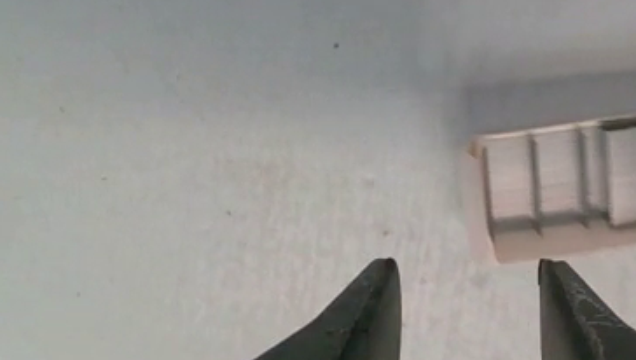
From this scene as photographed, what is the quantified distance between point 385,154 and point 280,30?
0.040 meters

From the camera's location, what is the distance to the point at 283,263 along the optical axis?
0.204m

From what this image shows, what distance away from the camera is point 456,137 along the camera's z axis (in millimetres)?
191

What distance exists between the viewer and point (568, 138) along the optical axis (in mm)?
189

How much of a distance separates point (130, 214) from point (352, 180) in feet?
0.183

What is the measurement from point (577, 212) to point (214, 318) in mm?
102

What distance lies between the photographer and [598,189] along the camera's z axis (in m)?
0.192

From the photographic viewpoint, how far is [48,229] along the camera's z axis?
0.670ft

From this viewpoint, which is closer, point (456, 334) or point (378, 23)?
point (378, 23)

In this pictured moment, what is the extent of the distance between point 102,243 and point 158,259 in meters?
0.014

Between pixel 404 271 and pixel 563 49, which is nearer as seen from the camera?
pixel 563 49

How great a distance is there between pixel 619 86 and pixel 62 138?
139 millimetres

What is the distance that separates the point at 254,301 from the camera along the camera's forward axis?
207 mm

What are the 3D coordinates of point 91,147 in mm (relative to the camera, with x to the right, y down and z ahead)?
(-53, -8, 197)

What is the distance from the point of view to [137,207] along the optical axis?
20.1 cm

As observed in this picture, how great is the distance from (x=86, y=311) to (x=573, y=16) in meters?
0.147

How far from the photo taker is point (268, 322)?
209mm

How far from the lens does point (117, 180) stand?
0.654 feet

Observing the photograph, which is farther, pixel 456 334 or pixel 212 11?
pixel 456 334

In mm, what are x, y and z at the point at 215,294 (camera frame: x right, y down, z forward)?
(-26, 30, 207)

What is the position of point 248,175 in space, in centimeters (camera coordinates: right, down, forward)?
(-1.6, -0.1, 19.7)
